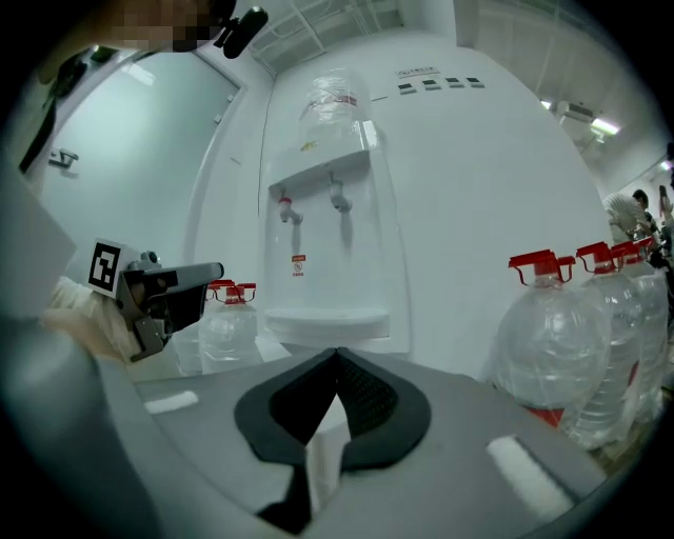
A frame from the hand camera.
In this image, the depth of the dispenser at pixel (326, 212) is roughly 31.6 centimetres.
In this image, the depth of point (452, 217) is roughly 43.7 centimetres.
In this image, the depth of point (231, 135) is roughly 85.4 centimetres.
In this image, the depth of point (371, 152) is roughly 26.0 centimetres.
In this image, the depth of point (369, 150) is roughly 26.1 centimetres.
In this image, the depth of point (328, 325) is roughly 22.5 centimetres.
